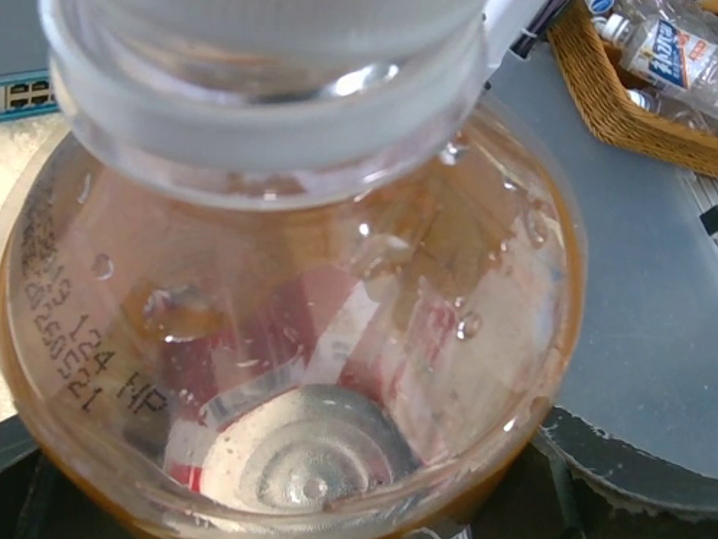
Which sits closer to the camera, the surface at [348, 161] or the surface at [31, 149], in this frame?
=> The surface at [348, 161].
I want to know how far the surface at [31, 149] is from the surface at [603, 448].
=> 44.6 cm.
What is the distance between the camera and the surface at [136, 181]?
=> 6.6 cm.
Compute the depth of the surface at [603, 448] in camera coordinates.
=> 8.7 cm.
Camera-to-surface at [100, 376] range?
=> 7.2 cm.
